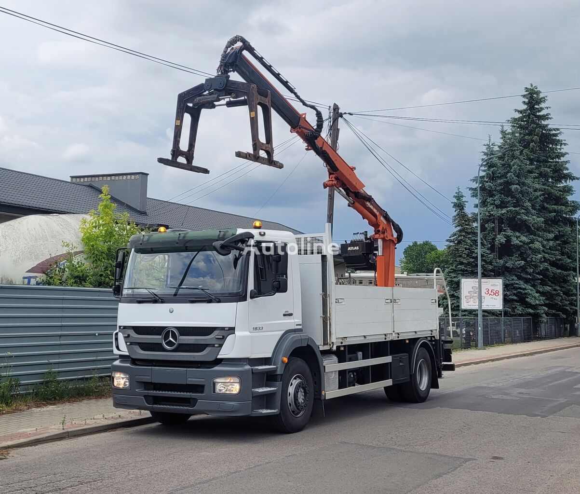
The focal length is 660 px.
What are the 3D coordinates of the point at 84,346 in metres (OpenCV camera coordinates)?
(-3.71, 1.79, 11.94)

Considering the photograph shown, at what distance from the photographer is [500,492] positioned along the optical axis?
6105 millimetres

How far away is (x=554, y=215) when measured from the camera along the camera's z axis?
42.2 meters

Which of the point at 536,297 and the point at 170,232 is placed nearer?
the point at 170,232

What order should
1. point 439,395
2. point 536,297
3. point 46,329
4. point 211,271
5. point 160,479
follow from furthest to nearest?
point 536,297 > point 439,395 > point 46,329 > point 211,271 > point 160,479

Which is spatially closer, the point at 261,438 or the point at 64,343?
the point at 261,438

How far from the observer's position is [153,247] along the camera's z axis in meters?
9.06

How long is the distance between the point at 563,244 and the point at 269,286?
39.8m

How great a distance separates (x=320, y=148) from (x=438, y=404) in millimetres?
5970

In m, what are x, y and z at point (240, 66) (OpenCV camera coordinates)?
(-0.91, -3.35, 12.27)

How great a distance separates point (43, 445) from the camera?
8.29 meters

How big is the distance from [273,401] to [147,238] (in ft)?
9.25

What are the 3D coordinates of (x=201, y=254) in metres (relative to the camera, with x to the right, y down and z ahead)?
(-1.16, 0.10, 8.70)

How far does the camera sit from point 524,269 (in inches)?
1559

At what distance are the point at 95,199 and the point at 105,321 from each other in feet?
60.5

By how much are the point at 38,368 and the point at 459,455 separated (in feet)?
23.1

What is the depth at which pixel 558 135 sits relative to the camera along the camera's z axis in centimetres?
4278

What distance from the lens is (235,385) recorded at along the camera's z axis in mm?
8133

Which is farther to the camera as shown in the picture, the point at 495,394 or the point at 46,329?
the point at 495,394

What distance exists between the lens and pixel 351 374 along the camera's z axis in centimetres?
1048

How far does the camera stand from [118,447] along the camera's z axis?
8.11m

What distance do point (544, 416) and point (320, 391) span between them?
159 inches

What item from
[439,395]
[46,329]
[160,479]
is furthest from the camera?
[439,395]
